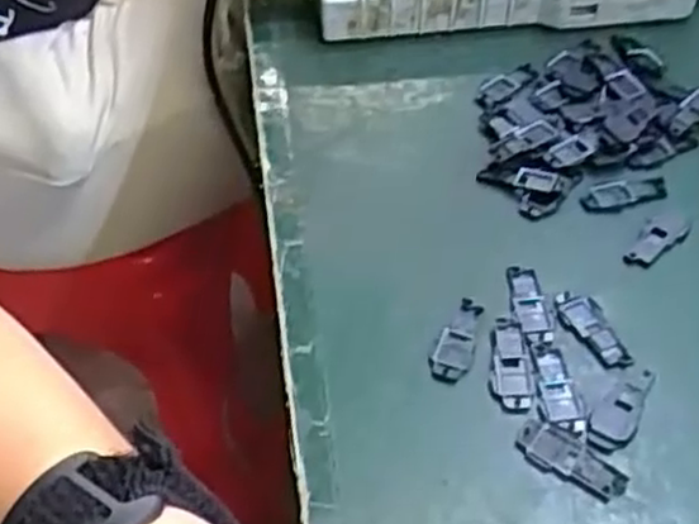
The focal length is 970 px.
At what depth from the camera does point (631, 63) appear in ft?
1.630

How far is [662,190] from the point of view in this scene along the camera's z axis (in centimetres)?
44.3

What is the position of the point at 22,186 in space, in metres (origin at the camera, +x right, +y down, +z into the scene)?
(-0.232, -0.053, 0.678)

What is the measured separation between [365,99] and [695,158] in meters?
0.160

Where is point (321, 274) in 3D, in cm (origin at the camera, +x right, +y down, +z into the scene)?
(-1.2, 0.5, 41.8)

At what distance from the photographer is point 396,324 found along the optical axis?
394mm

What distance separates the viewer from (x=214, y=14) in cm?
53.8

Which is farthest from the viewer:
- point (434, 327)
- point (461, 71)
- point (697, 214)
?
point (461, 71)

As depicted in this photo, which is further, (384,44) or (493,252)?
(384,44)

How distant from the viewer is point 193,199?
756 mm

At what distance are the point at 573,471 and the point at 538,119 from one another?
184 mm

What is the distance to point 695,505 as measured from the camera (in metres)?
0.344

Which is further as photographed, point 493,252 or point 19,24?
point 19,24

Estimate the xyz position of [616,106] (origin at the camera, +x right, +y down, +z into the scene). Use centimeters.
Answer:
(12.8, -7.4, 46.8)

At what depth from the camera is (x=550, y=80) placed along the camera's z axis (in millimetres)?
489

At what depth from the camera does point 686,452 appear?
0.358m

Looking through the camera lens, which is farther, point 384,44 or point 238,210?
point 238,210

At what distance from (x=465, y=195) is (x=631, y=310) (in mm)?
92

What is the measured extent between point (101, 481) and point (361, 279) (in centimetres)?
20.8

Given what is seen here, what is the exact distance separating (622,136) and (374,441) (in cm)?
19.7

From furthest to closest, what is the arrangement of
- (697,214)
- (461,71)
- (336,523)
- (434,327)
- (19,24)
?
(19,24)
(461,71)
(697,214)
(434,327)
(336,523)

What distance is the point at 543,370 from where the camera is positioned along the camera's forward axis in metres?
0.380

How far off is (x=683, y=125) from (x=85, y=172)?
1.275 feet
